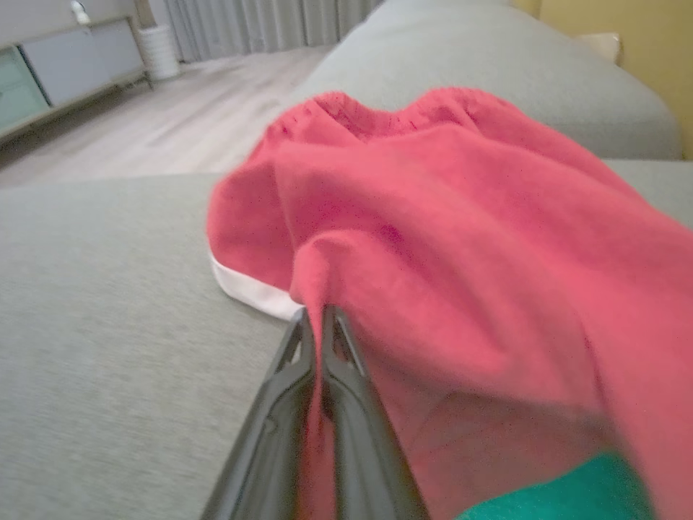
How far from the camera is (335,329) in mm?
95

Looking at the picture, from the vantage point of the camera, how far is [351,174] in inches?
4.75

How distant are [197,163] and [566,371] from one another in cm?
150.9

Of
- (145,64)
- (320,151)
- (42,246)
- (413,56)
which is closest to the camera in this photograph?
(320,151)

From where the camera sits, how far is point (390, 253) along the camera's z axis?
0.382ft

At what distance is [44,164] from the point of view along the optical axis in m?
1.64

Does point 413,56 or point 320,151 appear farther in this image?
point 413,56

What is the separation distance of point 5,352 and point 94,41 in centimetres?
286.3

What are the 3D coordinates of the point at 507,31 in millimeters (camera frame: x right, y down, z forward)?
(320, -457, 766)

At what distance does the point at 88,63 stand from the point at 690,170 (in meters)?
2.88

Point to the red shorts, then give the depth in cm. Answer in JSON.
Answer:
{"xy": [464, 216], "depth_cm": 11.2}

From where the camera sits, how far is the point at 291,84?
2273 mm

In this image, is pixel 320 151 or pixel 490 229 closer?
pixel 490 229

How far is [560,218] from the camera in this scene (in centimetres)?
14.2

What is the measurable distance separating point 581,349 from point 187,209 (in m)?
0.25

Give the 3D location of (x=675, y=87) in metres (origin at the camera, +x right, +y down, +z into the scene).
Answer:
(0.445, -0.234, 0.518)

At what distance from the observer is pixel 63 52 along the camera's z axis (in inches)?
76.75

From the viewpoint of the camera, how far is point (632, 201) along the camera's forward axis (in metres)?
0.14
